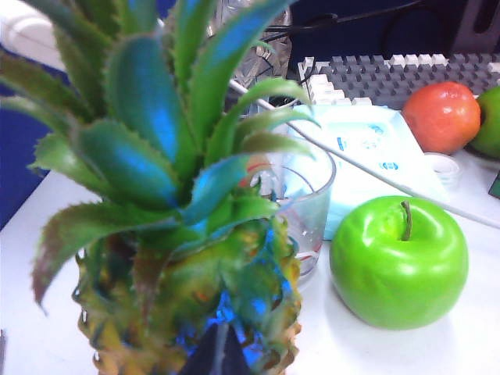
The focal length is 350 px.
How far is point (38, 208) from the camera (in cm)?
31.5
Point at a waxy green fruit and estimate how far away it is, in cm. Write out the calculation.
Position in the image: (398, 283)
Endpoints: (398, 196), (398, 328)
Span in the image = 328 - 196 = 132 px
Physical span ~ 7.7 cm
Depth = focal length * physical span / span in the image = 350 * 7.7 / 132 = 20.4 cm
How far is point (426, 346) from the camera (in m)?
0.22
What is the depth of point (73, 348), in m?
0.22
